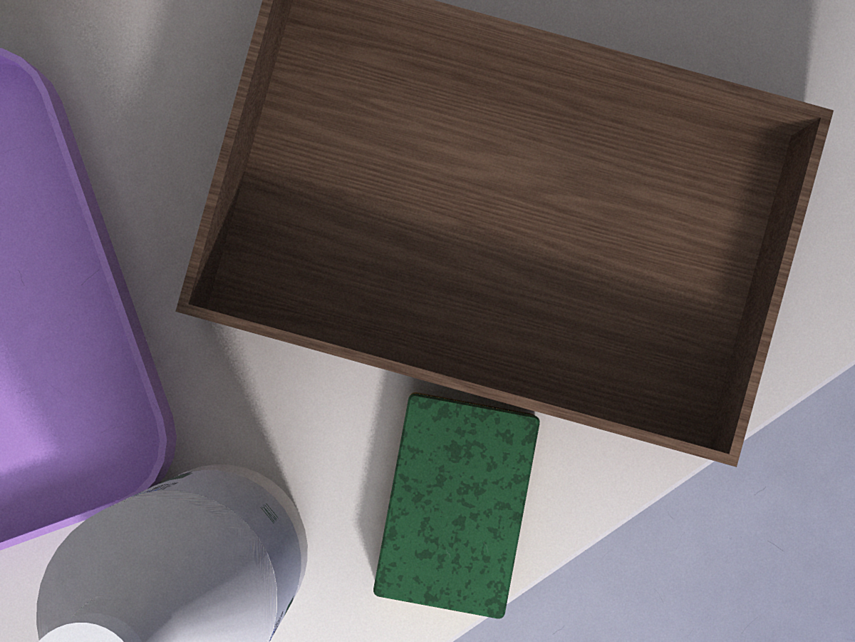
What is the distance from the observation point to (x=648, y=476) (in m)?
0.75

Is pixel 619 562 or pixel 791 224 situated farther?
pixel 619 562

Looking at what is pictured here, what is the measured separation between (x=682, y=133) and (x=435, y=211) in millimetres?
113

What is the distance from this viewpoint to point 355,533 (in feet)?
2.47

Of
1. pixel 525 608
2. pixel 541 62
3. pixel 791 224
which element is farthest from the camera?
pixel 525 608

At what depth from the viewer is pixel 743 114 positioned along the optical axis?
0.73 meters

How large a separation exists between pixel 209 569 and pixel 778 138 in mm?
343

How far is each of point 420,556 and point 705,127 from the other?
0.22 m

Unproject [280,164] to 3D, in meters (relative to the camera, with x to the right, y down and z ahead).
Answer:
(-0.064, -0.068, 0.753)

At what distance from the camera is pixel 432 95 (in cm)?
75.4

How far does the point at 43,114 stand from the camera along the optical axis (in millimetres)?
754

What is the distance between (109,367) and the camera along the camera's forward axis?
0.75 metres

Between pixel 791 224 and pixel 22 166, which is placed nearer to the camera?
pixel 791 224

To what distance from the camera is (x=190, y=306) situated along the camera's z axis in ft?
2.28

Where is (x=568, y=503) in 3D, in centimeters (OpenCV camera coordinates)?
(6.1, 7.9, 75.3)

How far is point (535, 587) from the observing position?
1.36m

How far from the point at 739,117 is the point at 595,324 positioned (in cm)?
10.9
